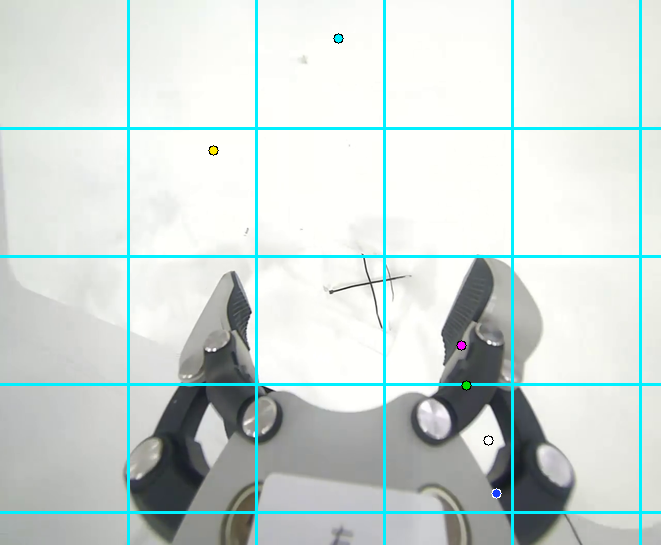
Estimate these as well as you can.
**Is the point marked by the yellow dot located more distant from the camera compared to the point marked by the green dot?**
Yes.

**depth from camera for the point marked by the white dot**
Close to 26.2 centimetres.

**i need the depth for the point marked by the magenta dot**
Estimated at 7.7 centimetres.

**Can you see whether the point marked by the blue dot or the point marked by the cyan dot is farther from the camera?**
The point marked by the cyan dot sits farther back.

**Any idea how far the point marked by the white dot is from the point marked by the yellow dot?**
~48.2 centimetres

